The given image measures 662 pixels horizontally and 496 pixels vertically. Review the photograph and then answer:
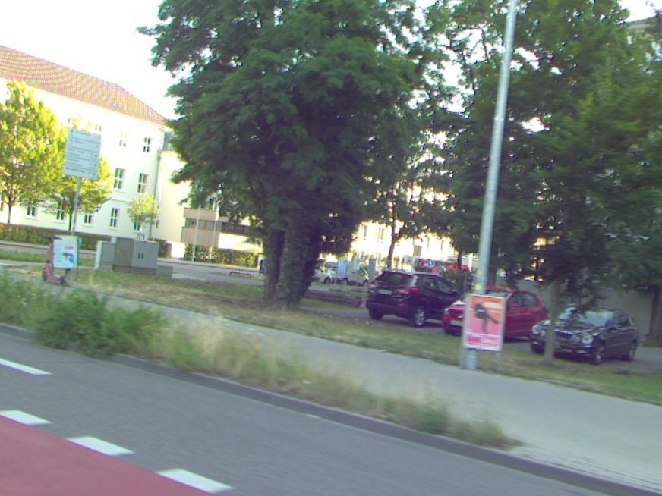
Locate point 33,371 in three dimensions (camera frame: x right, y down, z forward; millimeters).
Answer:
(-3438, 1390, 8866)

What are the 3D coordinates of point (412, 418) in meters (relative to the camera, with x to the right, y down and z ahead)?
(0.90, 1.81, 8.14)

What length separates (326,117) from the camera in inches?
865

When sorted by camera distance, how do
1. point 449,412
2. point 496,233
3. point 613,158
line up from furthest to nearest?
point 496,233, point 613,158, point 449,412

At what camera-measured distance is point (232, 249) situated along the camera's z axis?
240 ft

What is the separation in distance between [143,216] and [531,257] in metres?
58.9

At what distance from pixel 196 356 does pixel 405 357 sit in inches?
183

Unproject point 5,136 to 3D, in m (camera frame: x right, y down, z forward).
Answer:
(-23.81, -7.85, 56.94)

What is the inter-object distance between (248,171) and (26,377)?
13.3 meters

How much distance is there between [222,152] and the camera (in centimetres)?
2024

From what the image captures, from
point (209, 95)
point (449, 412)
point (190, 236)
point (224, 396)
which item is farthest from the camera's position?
point (190, 236)

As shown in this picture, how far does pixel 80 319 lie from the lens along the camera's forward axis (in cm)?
1126

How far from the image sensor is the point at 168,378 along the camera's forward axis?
9726mm

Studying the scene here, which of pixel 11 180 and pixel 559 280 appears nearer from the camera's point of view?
pixel 559 280

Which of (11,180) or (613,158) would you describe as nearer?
(613,158)

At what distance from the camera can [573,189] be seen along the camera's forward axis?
1333cm

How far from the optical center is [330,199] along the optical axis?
23.6 m

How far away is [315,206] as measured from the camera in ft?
74.4

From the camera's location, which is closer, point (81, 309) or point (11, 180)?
point (81, 309)

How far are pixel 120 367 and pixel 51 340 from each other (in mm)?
1571

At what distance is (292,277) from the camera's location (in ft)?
71.9

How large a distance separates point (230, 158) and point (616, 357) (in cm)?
1205

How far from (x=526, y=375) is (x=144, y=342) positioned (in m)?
6.33
